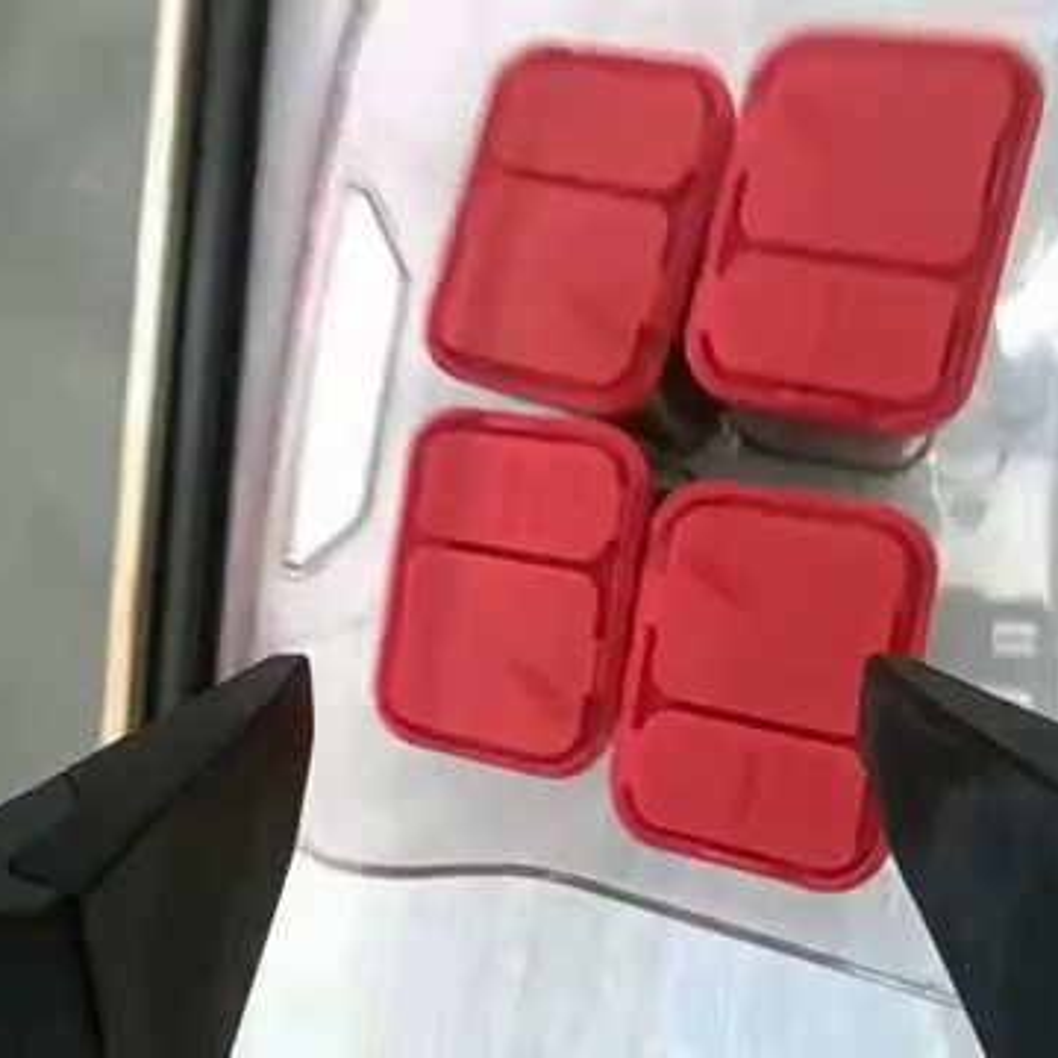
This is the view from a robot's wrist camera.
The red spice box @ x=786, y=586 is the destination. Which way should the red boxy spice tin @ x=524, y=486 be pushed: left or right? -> right
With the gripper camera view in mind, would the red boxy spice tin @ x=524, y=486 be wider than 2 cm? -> yep
